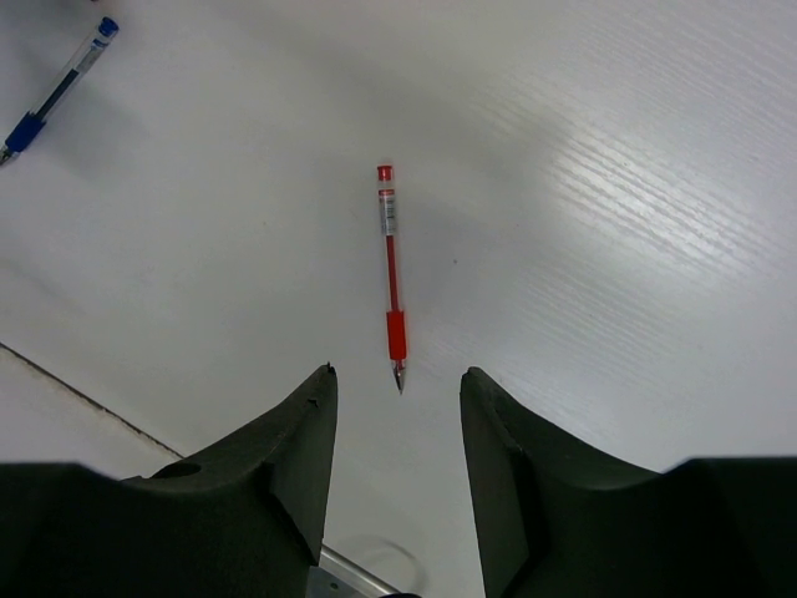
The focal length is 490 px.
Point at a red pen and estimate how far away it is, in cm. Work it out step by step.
Location: (396, 333)
Endpoints: (384, 164), (401, 392)
Span in pixels = sqrt((401 - 384)^2 + (392 - 164)^2) = 229 px
True span ≈ 13.8 cm
Depth = focal length * true span / span in pixels = 490 * 13.8 / 229 = 29.5 cm
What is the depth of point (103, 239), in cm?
32.9
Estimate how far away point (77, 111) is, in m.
0.30
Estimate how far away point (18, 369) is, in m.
0.38
